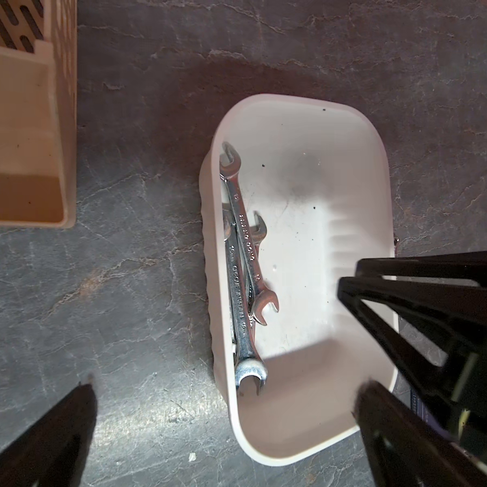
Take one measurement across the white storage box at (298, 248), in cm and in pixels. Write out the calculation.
True size ≈ 24.3 cm
Edges: (288, 96), (313, 452)
Size in pixels = √((313 − 288)² + (452 − 96)²) = 357 px
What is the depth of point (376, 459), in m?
0.084
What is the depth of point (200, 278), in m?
0.239
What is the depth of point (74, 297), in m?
0.200
